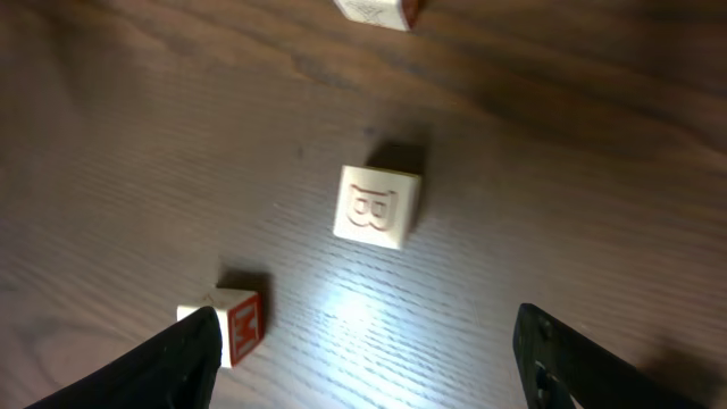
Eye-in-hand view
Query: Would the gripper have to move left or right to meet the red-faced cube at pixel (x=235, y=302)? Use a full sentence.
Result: Aligning the TCP with the red-faced cube at pixel (x=235, y=302) requires a shift to the left.
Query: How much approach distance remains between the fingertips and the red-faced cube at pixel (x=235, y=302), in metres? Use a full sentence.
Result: Projected onto the approach axis, the distance from the fingertips to the red-faced cube at pixel (x=235, y=302) comes to 0.079 m.
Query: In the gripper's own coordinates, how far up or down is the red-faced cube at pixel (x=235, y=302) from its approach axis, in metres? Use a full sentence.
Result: The gripper's vertical error to the red-faced cube at pixel (x=235, y=302), expressed in its own frame, is 0.054 m down.
